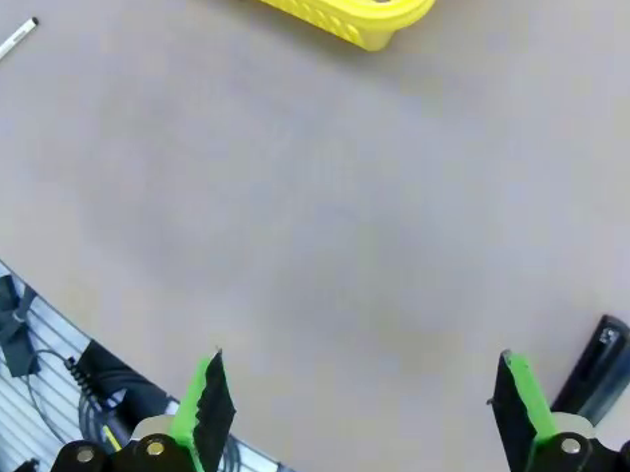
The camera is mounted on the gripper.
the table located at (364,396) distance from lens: 16.1 in
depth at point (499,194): 14.8 in
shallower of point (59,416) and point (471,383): point (471,383)
